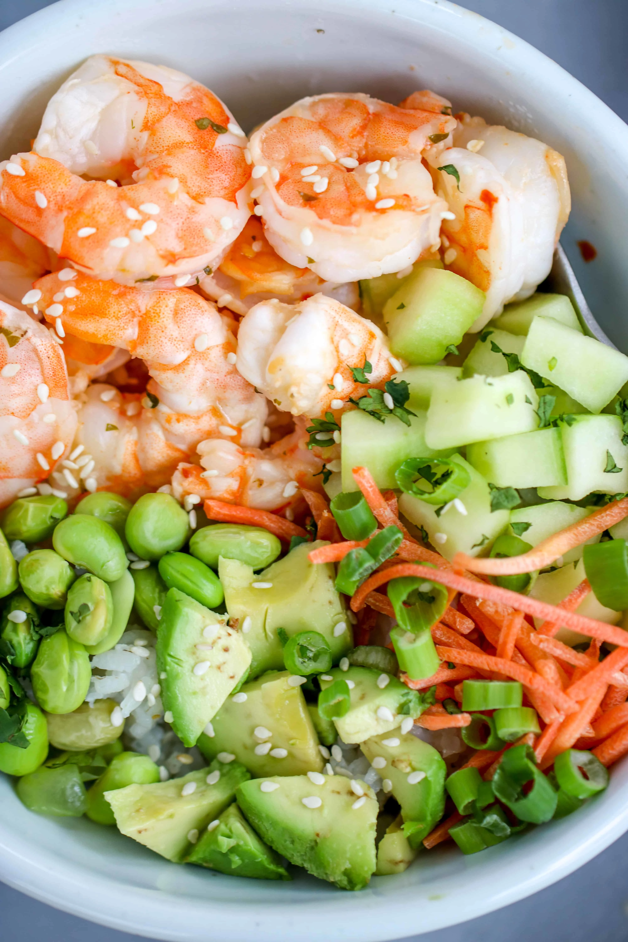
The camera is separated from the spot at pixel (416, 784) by 9 inches.
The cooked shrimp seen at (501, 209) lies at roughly 9 inches from the camera.
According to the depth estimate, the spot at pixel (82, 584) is 9 inches from the camera.
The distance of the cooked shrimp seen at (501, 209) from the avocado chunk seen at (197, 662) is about 5 inches.
